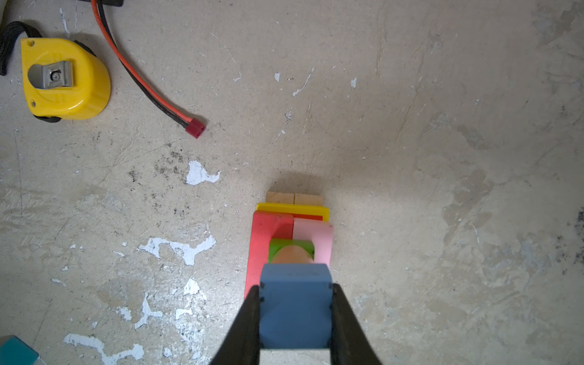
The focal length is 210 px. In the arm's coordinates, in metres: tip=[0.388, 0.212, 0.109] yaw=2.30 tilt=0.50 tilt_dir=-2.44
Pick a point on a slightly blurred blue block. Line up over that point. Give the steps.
Slightly blurred blue block: at (295, 311)
Spot straight below the gripper: (289, 298)
Gap right in the image: about 0.002 m
Gap up in the image: about 0.001 m
Image right, in the arm's axes = (cos(yaw), sin(yaw)) = (cos(2.30), sin(2.30)) = (-0.666, 0.746)
Image up, in the arm's axes = (-sin(yaw), cos(yaw)) = (-0.746, -0.666)
Move = gap right * image right + gap up * image up = 0.002 * (-0.666, 0.746) + 0.001 * (-0.746, -0.666) = (-0.002, 0.001) m
New position = tip + move = (0.388, 0.212) + (-0.002, 0.001) = (0.386, 0.213) m
Length of the move = sqrt((-0.002)^2 + 0.001^2) = 0.002 m
Lined up to begin with (within 0.02 m)? 0.002 < 0.02, so yes
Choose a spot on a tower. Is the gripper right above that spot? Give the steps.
Tower: at (292, 221)
Spot straight below the gripper: (289, 298)
Gap right in the image: about 0.002 m
Gap up in the image: about 0.025 m
Image right, in the arm's axes = (cos(yaw), sin(yaw)) = (cos(2.30), sin(2.30)) = (-0.666, 0.746)
Image up, in the arm's axes = (-sin(yaw), cos(yaw)) = (-0.746, -0.666)
Move = gap right * image right + gap up * image up = 0.002 * (-0.666, 0.746) + 0.025 * (-0.746, -0.666) = (-0.020, -0.015) m
New position = tip + move = (0.388, 0.212) + (-0.020, -0.015) = (0.368, 0.197) m
Length of the move = sqrt((-0.020)^2 + (-0.015)^2) = 0.025 m
Lined up (within 0.02 m)? 0.025 >= 0.02, so no
